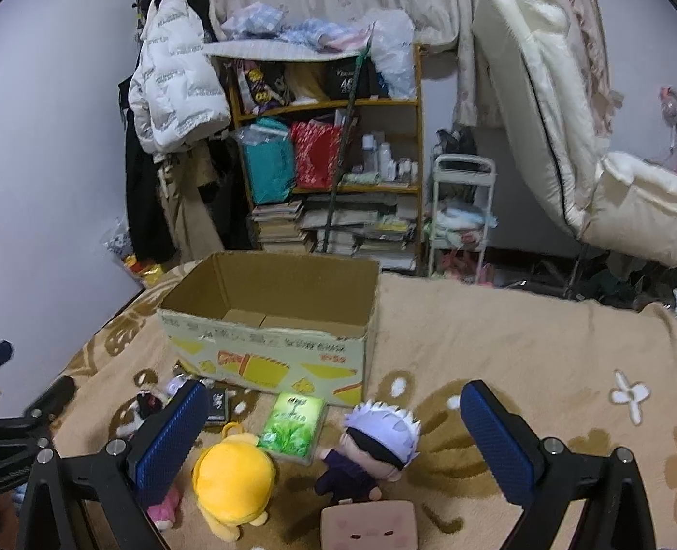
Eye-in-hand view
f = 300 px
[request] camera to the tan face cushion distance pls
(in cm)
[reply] The tan face cushion sits about 16.4cm away.
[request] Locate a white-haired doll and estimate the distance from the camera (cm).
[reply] (375, 450), 22.9cm
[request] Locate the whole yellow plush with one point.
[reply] (235, 479)
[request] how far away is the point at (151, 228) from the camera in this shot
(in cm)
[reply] Its depth is about 101.1cm.
